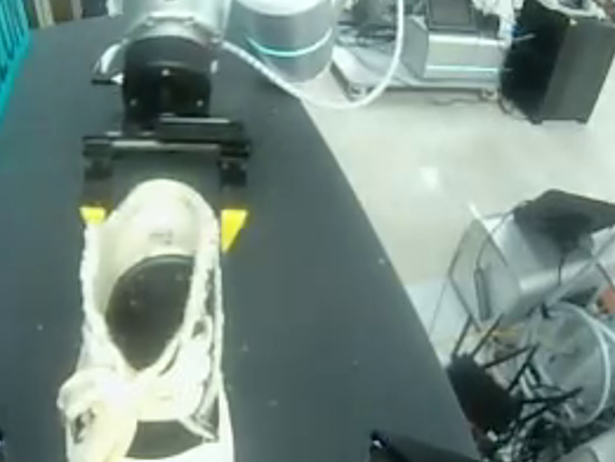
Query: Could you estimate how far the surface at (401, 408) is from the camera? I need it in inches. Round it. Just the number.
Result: 13
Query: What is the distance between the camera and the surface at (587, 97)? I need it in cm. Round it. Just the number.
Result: 209
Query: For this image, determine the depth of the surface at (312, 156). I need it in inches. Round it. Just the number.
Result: 20
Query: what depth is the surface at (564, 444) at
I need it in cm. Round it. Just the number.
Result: 92
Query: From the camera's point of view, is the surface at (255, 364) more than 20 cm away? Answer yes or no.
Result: Yes.
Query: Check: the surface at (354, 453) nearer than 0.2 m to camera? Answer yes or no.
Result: No.
